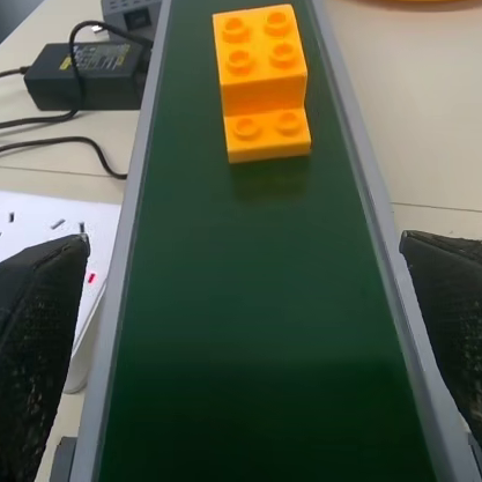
Question: Measure the width of the block located at (276, 134) from the image. Measure in millimeters. Roughly is fine.
Answer: 18 mm.

Question: What is the longest measurement of the block located at (276, 134)? Measure in millimeters. Roughly is fine.
Answer: 32 mm.

Question: Depth to the block located at (276, 134), please. Measure in millimeters. Roughly is fine.
Answer: 178 mm.

